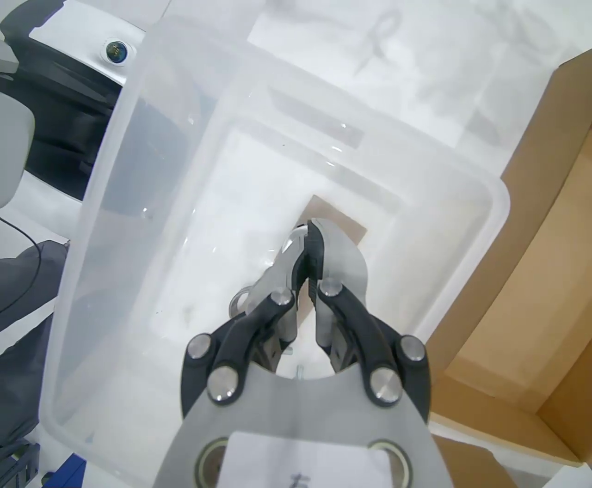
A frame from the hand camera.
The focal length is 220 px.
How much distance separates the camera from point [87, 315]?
22.6 centimeters

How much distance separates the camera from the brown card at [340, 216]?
20.8 centimeters

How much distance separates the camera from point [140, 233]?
21.3 centimeters

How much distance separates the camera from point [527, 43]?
17.7 centimeters

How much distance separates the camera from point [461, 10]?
17.3 centimeters

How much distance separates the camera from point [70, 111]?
52.2 centimeters

